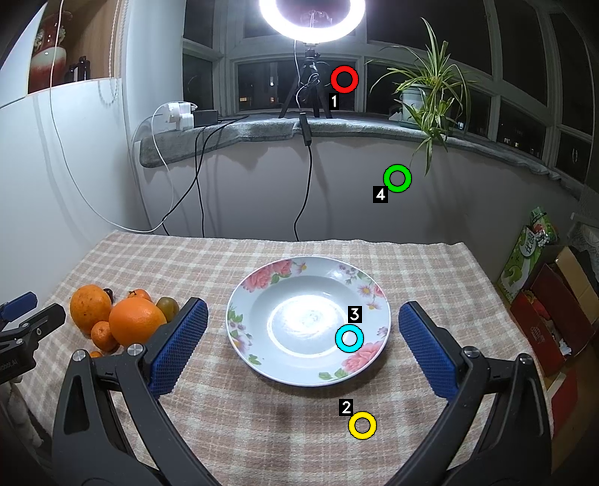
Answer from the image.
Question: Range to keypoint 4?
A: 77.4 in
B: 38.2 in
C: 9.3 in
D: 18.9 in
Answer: D

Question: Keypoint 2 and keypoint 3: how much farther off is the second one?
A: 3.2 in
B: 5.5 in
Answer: A

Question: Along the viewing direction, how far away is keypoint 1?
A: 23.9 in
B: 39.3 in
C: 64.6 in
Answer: B

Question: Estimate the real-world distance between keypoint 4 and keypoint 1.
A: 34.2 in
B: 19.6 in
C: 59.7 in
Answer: A

